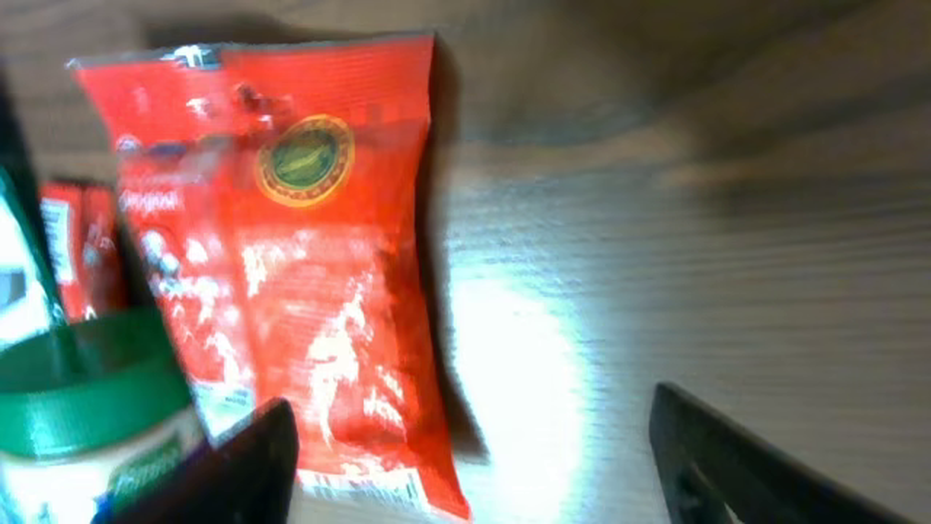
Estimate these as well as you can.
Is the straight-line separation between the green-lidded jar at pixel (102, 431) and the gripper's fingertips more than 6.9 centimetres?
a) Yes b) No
a
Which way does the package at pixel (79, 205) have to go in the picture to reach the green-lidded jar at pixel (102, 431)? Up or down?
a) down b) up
a
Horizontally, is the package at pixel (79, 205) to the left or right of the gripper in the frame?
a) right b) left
b
